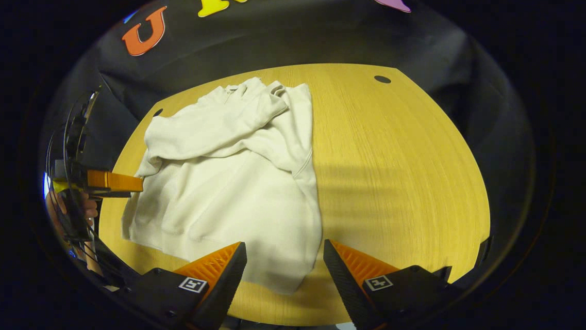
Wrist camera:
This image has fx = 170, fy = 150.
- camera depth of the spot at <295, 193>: 22.8 cm.
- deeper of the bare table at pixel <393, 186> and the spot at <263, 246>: The bare table at pixel <393, 186>.
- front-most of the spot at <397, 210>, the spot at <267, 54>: The spot at <397, 210>.
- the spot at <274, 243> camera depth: 18.9 cm.
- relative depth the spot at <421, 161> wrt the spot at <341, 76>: -19.1 cm.
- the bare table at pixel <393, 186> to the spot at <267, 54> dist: 60.0 cm.
